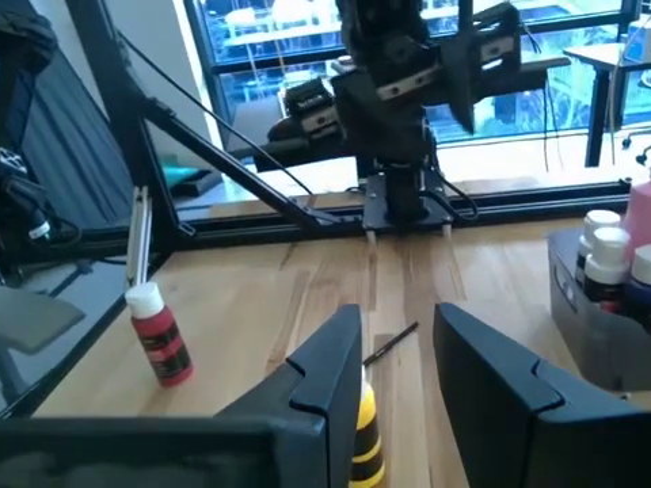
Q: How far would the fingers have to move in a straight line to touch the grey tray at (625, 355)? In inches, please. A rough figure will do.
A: 11 inches
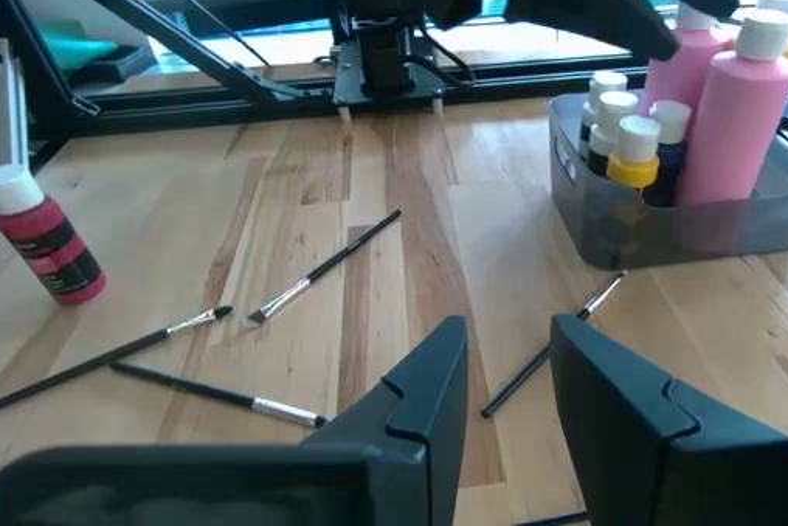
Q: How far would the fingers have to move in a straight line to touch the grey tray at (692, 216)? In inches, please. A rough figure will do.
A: 11 inches
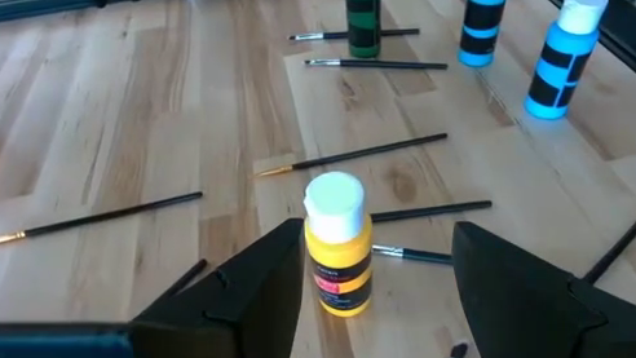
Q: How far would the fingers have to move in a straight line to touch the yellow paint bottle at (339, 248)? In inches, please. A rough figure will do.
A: 3 inches
